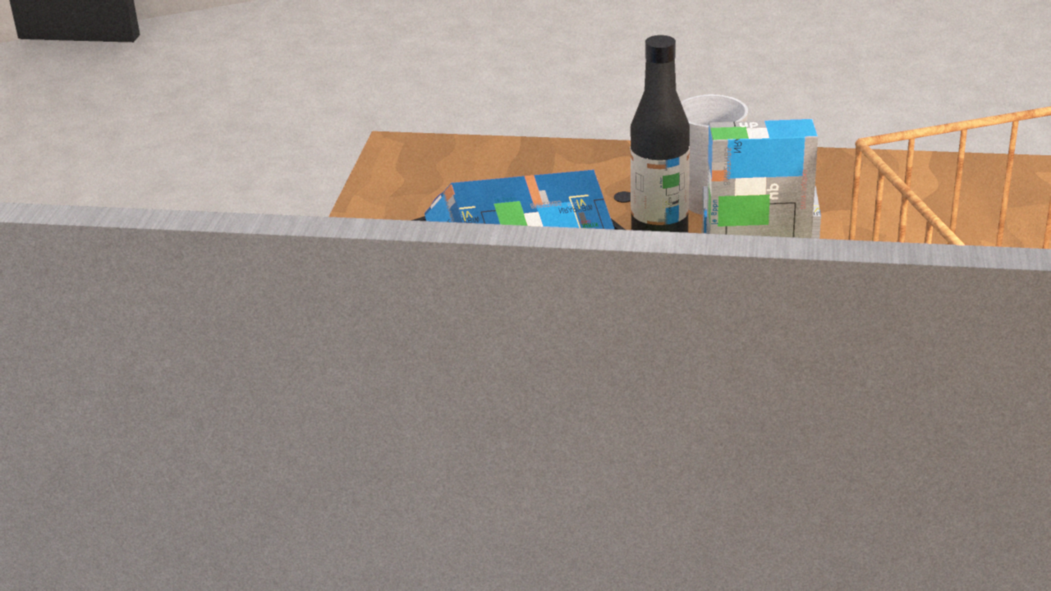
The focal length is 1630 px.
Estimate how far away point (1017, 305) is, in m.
0.781
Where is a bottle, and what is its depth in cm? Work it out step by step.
Location: (659, 146)
Edges: (631, 134), (689, 134)
Span in the image = 689 − 631 = 58 px
True span ≈ 5.8 cm
Distance from the camera = focal length × true span ÷ span in the image = 1630 × 5.8 ÷ 58 = 163.0 cm
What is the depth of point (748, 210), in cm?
153.9
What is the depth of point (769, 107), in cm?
397.5
